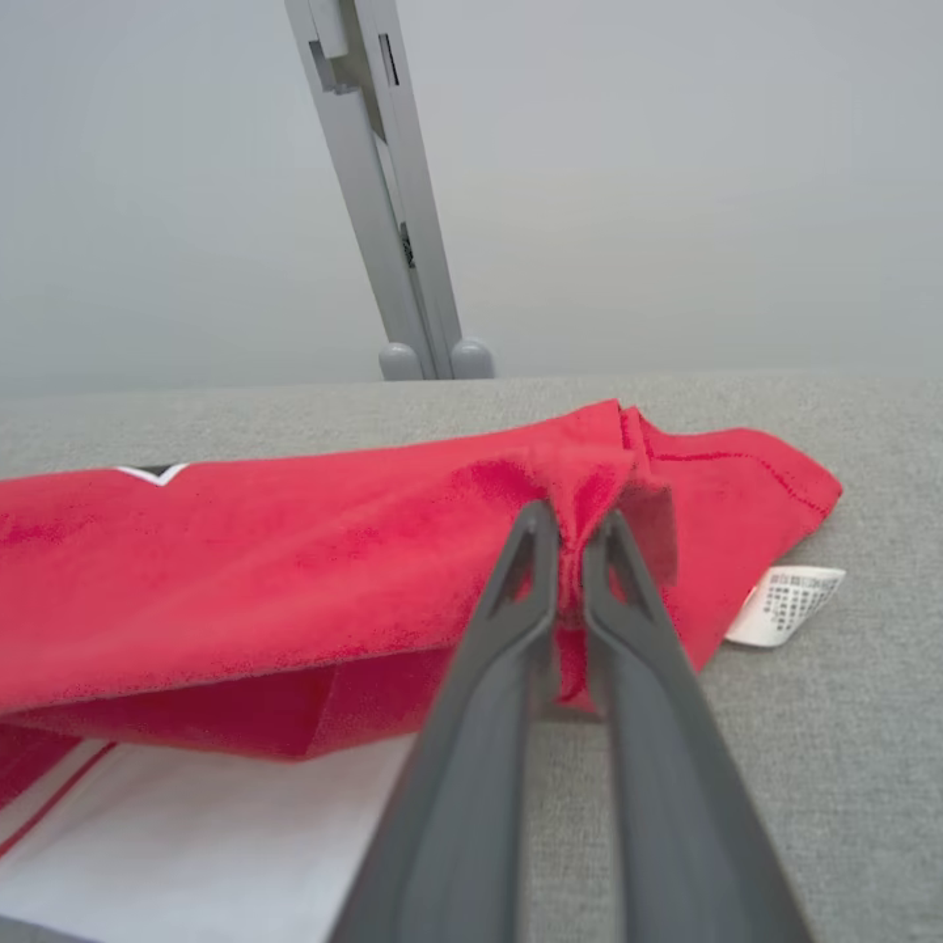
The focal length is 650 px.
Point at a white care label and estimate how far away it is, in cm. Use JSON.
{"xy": [789, 604], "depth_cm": 20.0}
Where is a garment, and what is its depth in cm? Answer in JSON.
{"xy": [102, 562], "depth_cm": 16.7}
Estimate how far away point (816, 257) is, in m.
0.57
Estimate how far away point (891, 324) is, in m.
0.60
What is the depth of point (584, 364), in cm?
65.8
